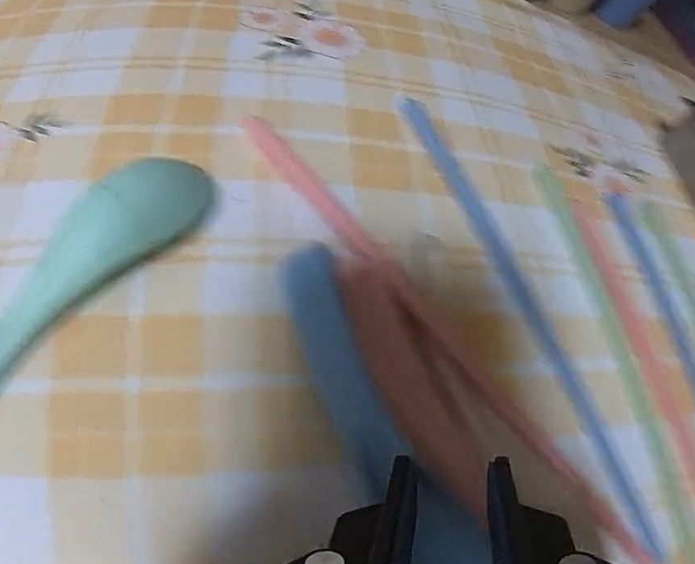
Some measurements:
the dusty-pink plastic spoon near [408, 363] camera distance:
15.5 centimetres
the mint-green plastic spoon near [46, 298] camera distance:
13.4 centimetres
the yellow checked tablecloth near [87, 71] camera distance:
19.4 centimetres
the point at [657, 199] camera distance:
25.3 centimetres
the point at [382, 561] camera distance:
7.5 centimetres
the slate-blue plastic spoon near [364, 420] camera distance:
14.2 centimetres
